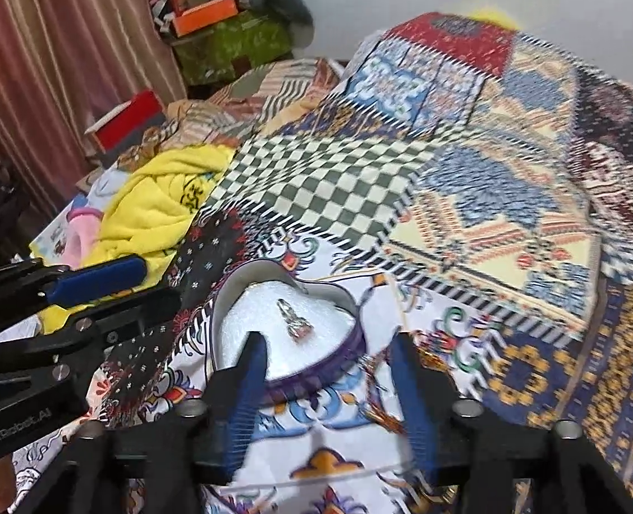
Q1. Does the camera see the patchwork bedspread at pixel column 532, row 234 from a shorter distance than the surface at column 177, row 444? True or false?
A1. false

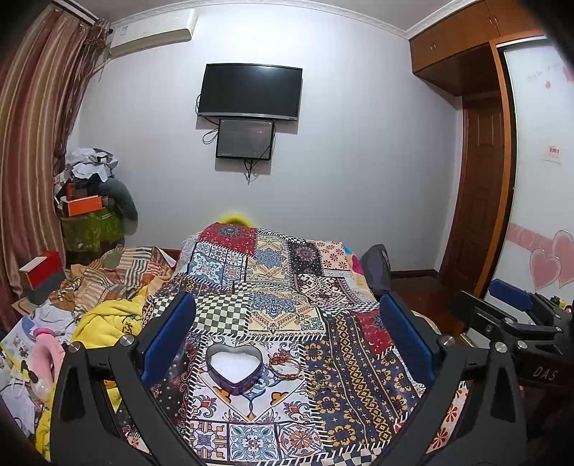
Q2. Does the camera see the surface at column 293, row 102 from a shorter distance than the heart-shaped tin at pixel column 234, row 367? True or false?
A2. false

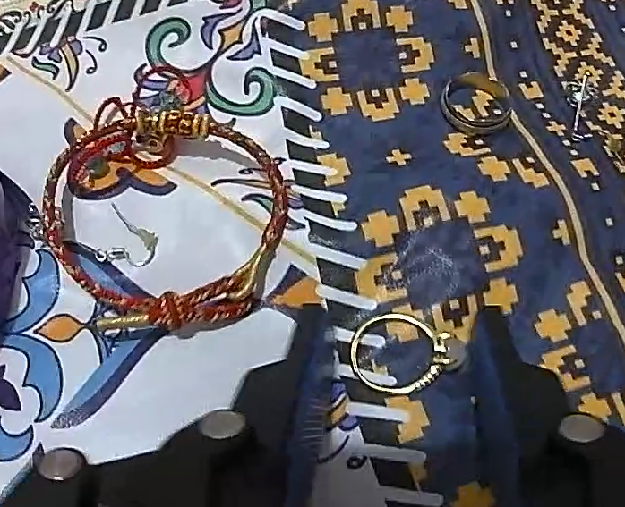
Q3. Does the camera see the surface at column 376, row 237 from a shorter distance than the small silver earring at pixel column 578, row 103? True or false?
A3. true

